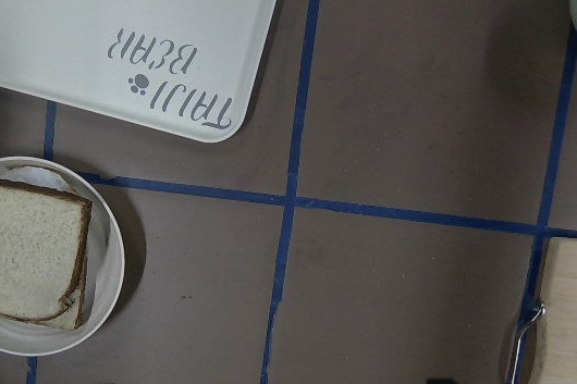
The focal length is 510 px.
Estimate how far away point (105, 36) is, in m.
0.487
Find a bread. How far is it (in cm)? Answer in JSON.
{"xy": [31, 227], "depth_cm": 47.5}
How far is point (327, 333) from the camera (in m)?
0.502
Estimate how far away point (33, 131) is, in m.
0.507
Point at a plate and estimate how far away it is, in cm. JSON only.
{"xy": [9, 336], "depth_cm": 51.6}
